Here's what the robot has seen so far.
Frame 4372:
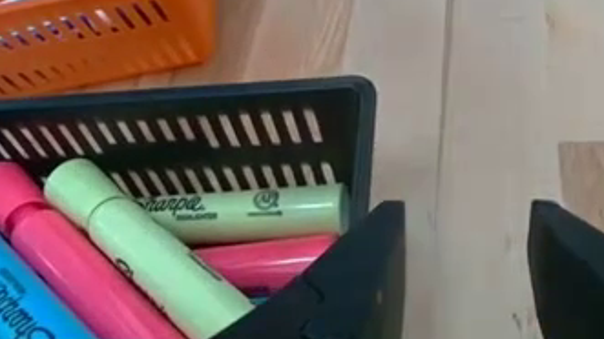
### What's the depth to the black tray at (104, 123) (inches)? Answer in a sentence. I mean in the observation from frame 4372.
The depth of the black tray at (104, 123) is 7.8 in.

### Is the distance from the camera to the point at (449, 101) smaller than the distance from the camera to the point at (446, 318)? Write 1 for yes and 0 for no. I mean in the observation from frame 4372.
0

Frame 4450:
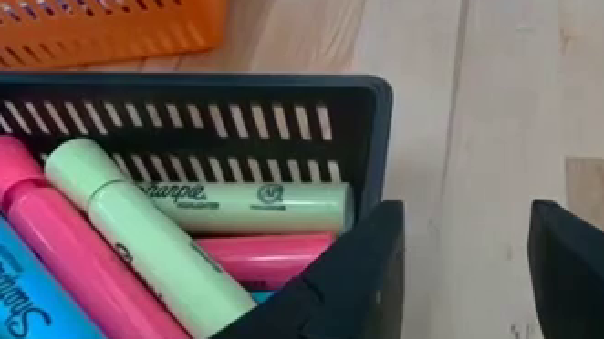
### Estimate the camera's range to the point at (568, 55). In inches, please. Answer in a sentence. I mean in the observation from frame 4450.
The estimated depth of the point at (568, 55) from the camera is 8.9 in.

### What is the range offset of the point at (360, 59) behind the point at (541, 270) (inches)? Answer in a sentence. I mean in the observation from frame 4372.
The additional distance from the camera to the point at (360, 59), beyond the point at (541, 270), is 6.2 in.

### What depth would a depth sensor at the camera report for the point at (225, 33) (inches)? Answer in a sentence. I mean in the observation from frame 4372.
The distance between the lens and the point at (225, 33) is 11.0 in.

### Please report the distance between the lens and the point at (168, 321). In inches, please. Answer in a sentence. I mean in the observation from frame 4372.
The depth of the point at (168, 321) is 6.7 in.

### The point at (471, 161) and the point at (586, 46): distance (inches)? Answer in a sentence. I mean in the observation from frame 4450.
A string stretched from the point at (471, 161) to the point at (586, 46) would measure 3.0 in.

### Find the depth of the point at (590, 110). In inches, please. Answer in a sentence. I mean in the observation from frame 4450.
The range from the camera to the point at (590, 110) is 8.3 in.

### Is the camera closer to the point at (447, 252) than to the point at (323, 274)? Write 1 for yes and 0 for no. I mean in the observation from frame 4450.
0

